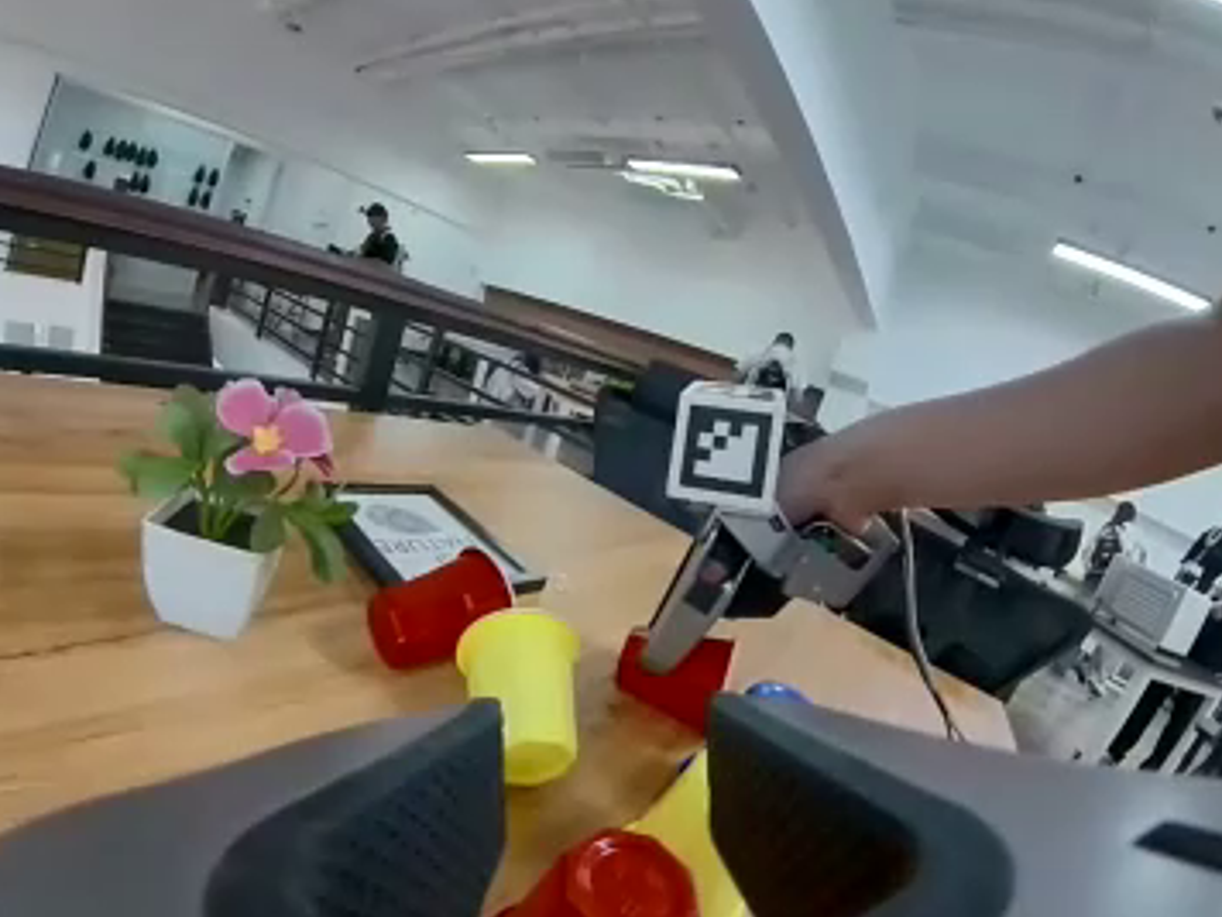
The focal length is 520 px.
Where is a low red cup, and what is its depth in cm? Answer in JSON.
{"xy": [681, 692], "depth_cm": 33.0}
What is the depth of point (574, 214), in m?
5.694
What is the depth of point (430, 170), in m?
5.726
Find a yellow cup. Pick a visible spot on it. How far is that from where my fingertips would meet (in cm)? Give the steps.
Where the fingertips would meet: at (627, 692), depth ≈ 11.0 cm
Yellow cup: at (513, 654), depth ≈ 26.8 cm
Forward = object depth - fingertip depth = 26.8 - 11.0 = 15.8 cm
Right of the fingertips ≈ -5.0 cm
Down from the fingertips ≈ 5.5 cm
Distance = sqrt(forward^2 + right^2 + down^2) = sqrt(15.8^2 + (-5.0)^2 + 5.5^2) = 17.5 cm
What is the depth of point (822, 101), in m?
1.799
